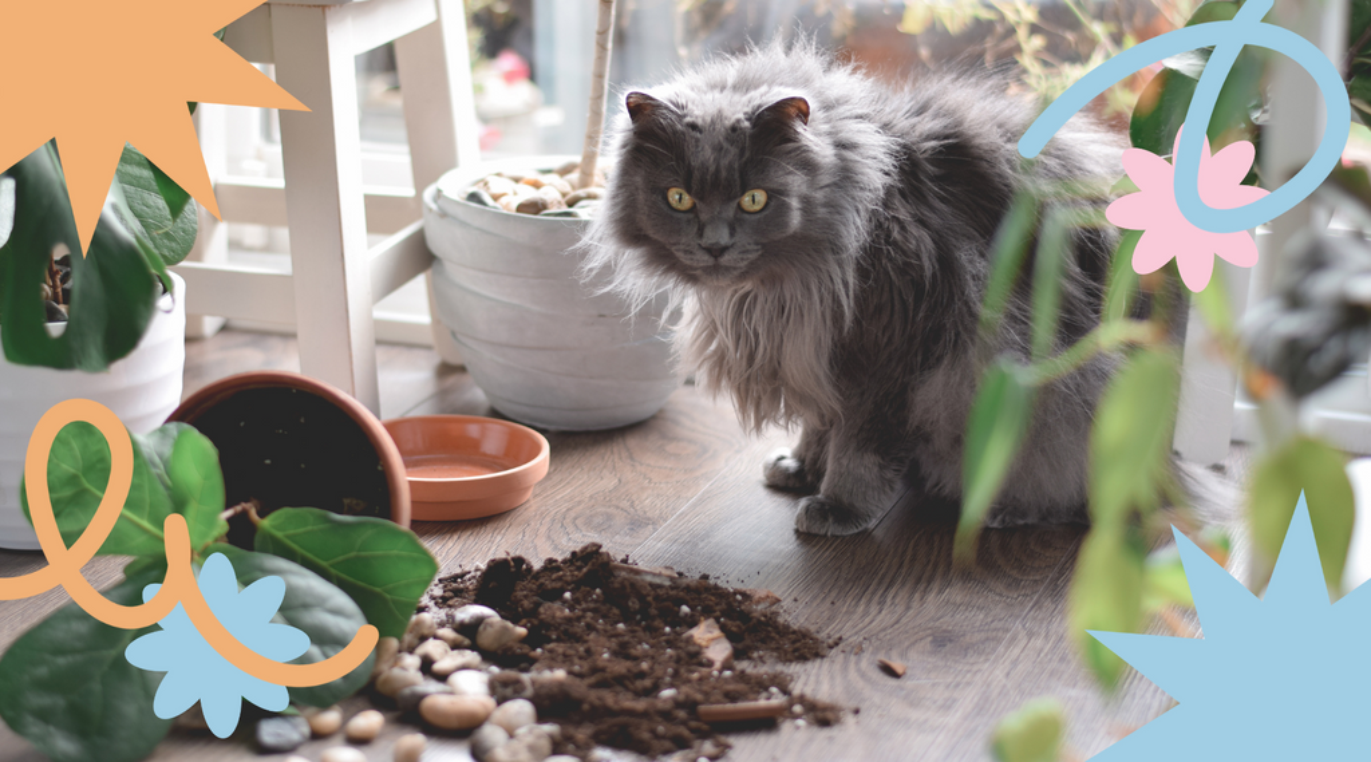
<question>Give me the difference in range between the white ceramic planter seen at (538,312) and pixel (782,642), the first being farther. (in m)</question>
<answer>by 0.33 metres</answer>
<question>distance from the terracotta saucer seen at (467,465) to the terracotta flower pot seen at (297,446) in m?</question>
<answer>I get 0.28 metres.</answer>
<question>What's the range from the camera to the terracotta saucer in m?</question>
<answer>Somewhere near 1.58 metres.</answer>
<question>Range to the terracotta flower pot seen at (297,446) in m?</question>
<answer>Maybe 1.32 metres.</answer>
